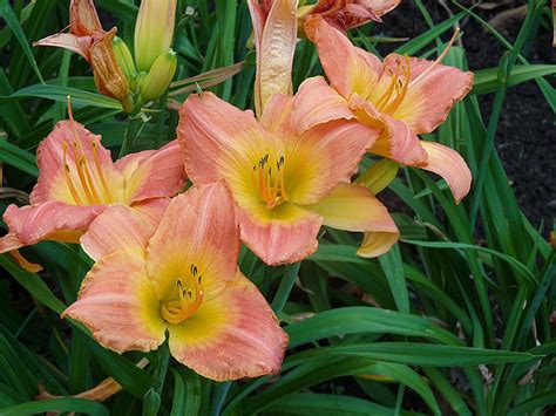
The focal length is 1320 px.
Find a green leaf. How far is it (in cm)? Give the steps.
Location: (365, 326)
Edges: (287, 326), (459, 340)
Span in the image = sqrt((459 - 287)^2 + (340 - 326)^2) = 173 px
True span ≈ 10.8 cm
Depth = focal length * true span / span in the image = 1320 * 10.8 / 173 = 82.4 cm
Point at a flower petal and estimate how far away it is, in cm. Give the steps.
Location: (196, 240)
Edges: (163, 298), (225, 185)
Span in the image = sqrt((225 - 163)^2 + (298 - 185)^2) = 129 px
True span ≈ 6.4 cm
Depth = focal length * true span / span in the image = 1320 * 6.4 / 129 = 65.5 cm
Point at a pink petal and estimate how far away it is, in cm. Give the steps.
Location: (231, 335)
Edges: (170, 350), (278, 325)
Span in the image = sqrt((278 - 170)^2 + (350 - 325)^2) = 111 px
True span ≈ 5.5 cm
Depth = focal length * true span / span in the image = 1320 * 5.5 / 111 = 65.4 cm
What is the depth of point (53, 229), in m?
0.649
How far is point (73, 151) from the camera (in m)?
0.713
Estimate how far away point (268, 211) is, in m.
0.679
